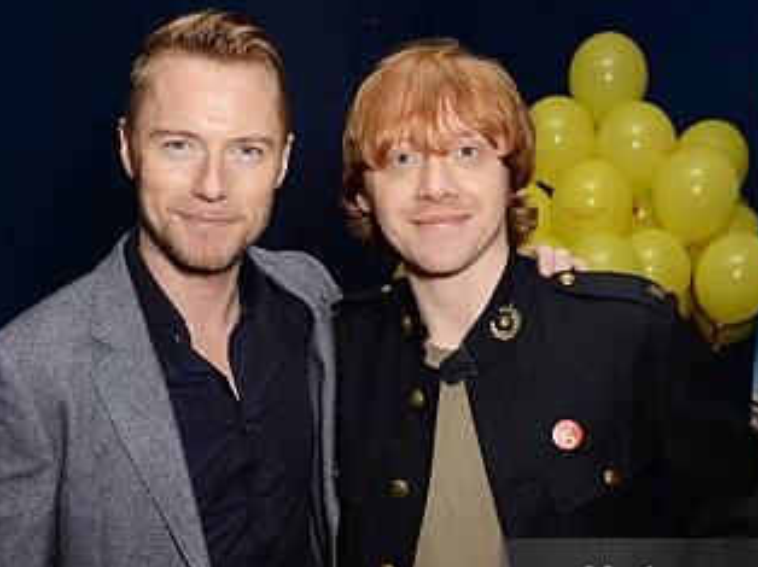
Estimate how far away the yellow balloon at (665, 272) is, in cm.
275.6
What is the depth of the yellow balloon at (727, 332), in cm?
300.2
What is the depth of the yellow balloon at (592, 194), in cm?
280.9
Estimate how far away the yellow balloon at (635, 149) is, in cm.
289.8
